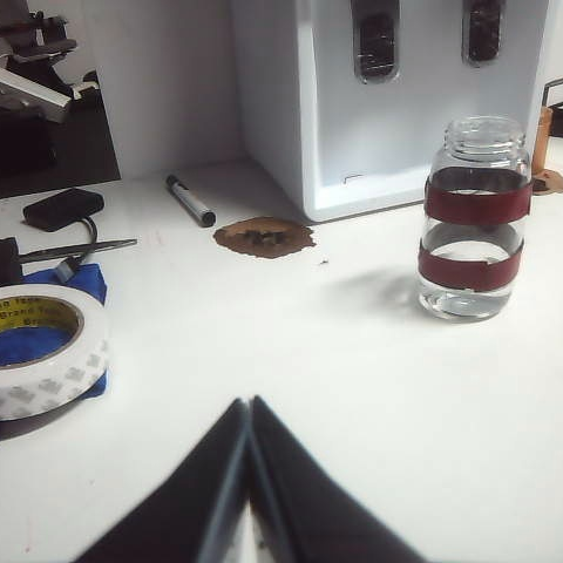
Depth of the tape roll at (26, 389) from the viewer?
Roughly 30 cm.
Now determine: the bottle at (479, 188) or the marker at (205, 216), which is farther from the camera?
the marker
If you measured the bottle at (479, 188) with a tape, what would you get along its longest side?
My estimate is 14 cm.
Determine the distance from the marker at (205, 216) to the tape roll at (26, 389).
The distance is about 30 cm.
